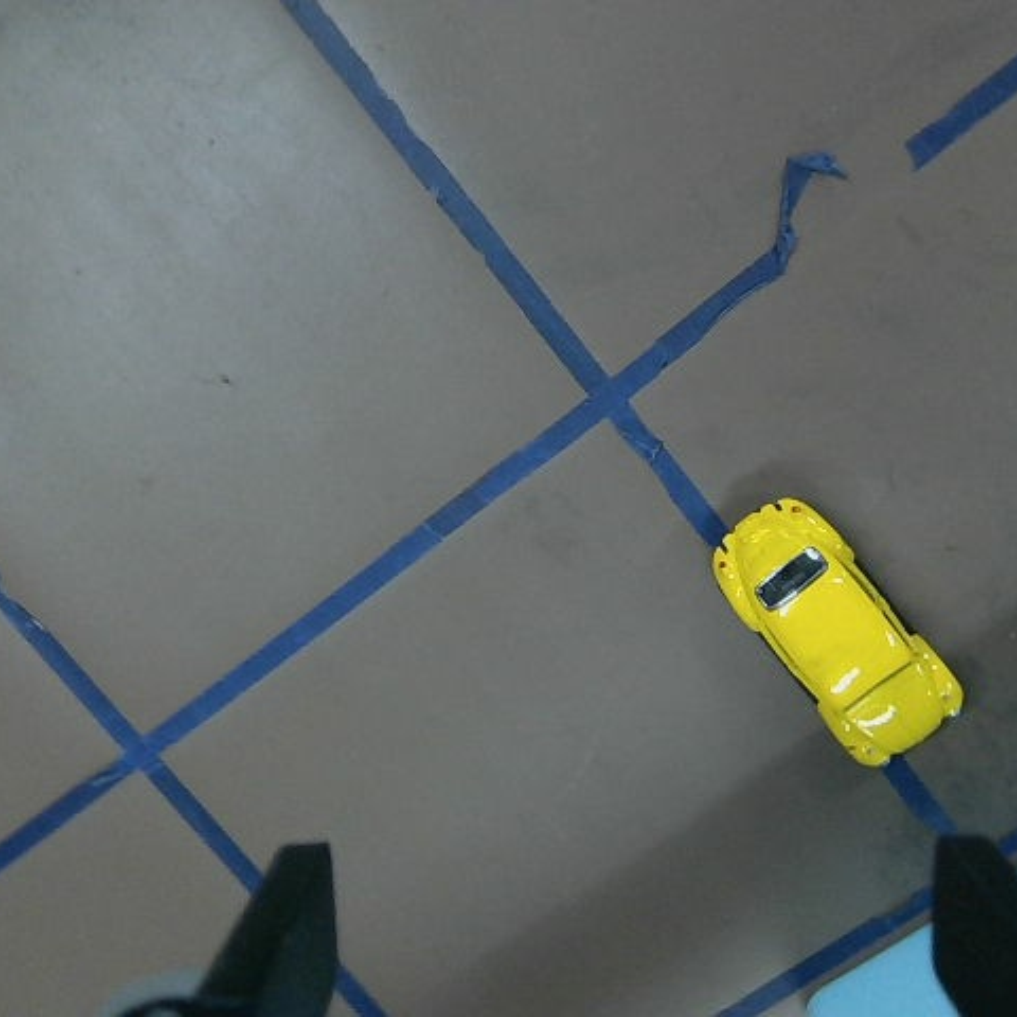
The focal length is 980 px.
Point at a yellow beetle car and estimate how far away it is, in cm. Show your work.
Position in the image: (882, 689)
Edges: (746, 520), (922, 740)
Size in pixels = sqrt((922 - 746)**2 + (740 - 520)**2) = 282 px
True size ~ 9.7 cm
Distance = focal length * true size / size in pixels = 980 * 9.7 / 282 = 33.7 cm
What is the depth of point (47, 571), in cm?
36.1
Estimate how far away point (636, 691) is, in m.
0.354
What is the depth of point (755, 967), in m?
0.371
